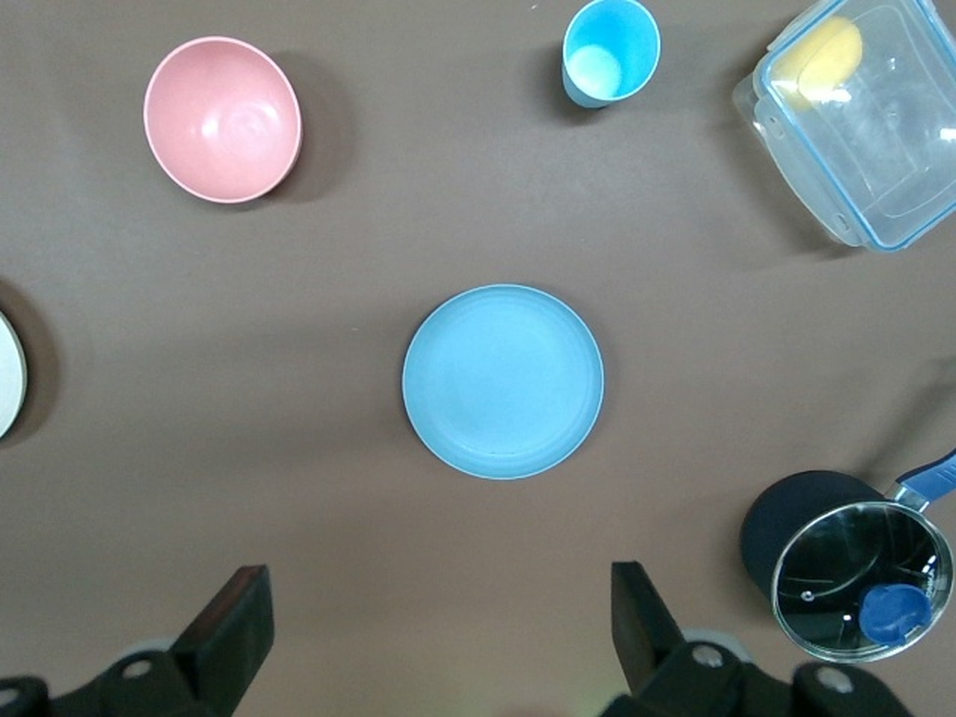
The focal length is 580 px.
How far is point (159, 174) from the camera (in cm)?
56.0
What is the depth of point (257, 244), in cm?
57.3
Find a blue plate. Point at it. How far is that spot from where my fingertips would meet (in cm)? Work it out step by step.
Where the fingertips would meet: at (443, 571), depth ≈ 16.4 cm
Blue plate: at (504, 381), depth ≈ 59.3 cm
Forward = object depth − fingertip depth = 59.3 − 16.4 = 42.9 cm
Right of the fingertips ≈ 3.4 cm
Down from the fingertips ≈ -3.9 cm
Distance = √(forward² + right² + down²) = √(42.9² + 3.4² + (-3.9)²) = 43.2 cm
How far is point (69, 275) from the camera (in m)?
0.582
